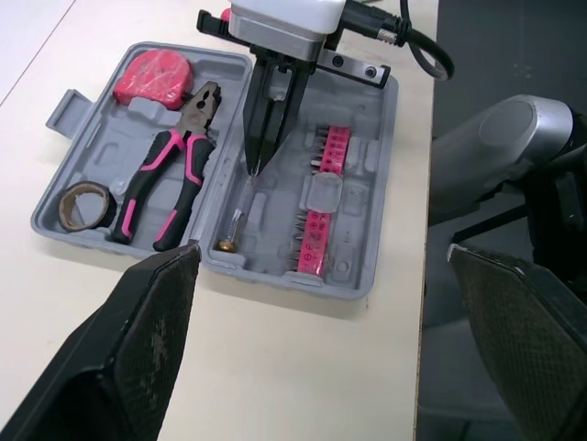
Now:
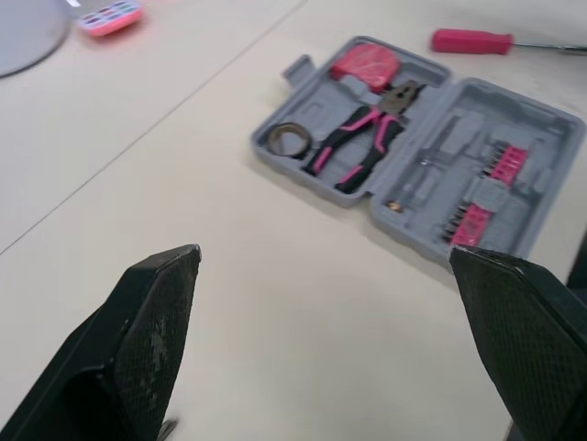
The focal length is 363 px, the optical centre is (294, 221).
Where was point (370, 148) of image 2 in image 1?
[183, 181]
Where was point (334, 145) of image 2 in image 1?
[139, 194]
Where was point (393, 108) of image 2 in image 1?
[198, 123]
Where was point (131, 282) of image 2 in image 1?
on the gripper
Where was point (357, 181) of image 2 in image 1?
[177, 230]
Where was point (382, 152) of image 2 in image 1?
[198, 181]
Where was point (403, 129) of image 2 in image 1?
[214, 145]
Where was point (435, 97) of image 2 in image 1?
[239, 94]
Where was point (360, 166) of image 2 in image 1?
[175, 211]
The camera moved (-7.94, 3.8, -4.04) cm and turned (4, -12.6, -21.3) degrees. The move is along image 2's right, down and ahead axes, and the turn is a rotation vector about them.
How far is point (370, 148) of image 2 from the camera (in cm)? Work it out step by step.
In image 1: (183, 181)
Lens distortion: small
Corrected for the turn = (183, 181) rotated by (-4, 12.6, 21.3) degrees = (281, 185)
Shift in x = 281 - 370 = -89 px
Pixels from centre = 281 - 294 = -13 px
Depth = (focal length * move right - pixels from centre * move ahead) / shift = (363 * (-7.94) - (-13) * (-4.04)) / (-89) = (-2882.22 - 52.52) / (-89) = -2934.74 / (-89) = 33.0 cm
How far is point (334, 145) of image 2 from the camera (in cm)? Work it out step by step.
In image 1: (139, 194)
Lens distortion: small
Corrected for the turn = (139, 194) rotated by (-4, 12.6, 21.3) degrees = (240, 183)
Shift in x = 240 - 334 = -94 px
Pixels from centre = 240 - 294 = -54 px
Depth = (focal length * move right - pixels from centre * move ahead) / shift = (363 * (-7.94) - (-54) * (-4.04)) / (-94) = (-2882.22 - 218.16) / (-94) = -3100.38 / (-94) = 33.0 cm
